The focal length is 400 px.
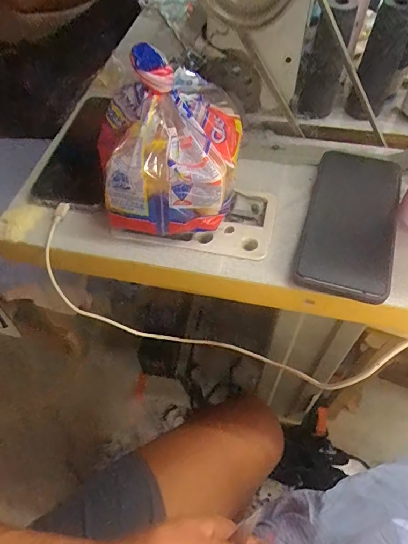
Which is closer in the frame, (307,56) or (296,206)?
(296,206)

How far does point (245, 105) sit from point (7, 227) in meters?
0.28

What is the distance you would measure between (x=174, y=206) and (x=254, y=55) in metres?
0.19

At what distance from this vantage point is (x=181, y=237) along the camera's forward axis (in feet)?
1.21

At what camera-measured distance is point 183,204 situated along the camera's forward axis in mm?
336

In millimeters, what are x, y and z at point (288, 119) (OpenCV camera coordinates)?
(94, -171, 446)

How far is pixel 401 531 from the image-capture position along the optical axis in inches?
12.92

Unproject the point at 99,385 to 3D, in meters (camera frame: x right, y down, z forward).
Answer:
(-0.300, 0.326, 1.139)

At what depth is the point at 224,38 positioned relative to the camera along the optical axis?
425mm

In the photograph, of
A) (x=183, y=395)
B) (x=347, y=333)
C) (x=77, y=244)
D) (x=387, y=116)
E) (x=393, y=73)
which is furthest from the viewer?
(x=183, y=395)

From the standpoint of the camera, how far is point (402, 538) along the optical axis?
32.2 cm

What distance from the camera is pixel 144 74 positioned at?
30.5cm

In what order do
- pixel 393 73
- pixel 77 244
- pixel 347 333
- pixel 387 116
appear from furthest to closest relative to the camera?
pixel 347 333, pixel 387 116, pixel 393 73, pixel 77 244

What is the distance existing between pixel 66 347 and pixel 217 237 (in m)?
0.77

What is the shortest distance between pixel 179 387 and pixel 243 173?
2.298ft

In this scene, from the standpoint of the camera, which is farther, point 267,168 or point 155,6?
point 155,6

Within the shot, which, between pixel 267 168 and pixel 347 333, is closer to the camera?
pixel 267 168

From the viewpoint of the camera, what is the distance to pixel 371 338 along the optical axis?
64.0 cm

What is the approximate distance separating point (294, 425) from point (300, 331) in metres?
0.43

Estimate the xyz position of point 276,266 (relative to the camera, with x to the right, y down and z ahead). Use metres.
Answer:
(0.064, -0.005, 0.351)

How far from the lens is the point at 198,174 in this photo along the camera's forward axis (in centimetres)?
31.0

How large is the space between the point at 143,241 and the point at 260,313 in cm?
75.1

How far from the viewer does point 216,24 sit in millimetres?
410
